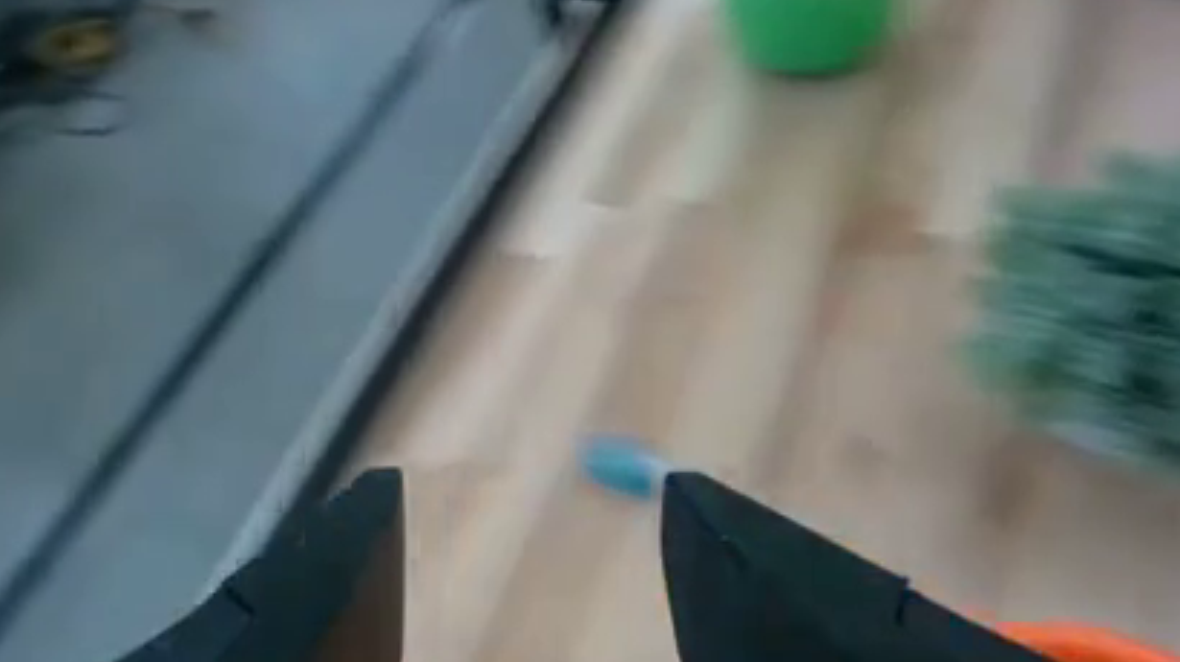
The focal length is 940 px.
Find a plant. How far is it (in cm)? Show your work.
Pixel: (1164, 338)
Endpoints: (1159, 161), (1166, 466)
Apparent size = √((1166 − 1159)² + (466 − 161)²) = 305 px
True size ≈ 12.4 cm
Depth = focal length × true size ÷ apparent size = 940 × 12.4 ÷ 305 = 38.2 cm
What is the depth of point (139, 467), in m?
1.817
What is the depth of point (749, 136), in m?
0.642
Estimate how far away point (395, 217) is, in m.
2.000
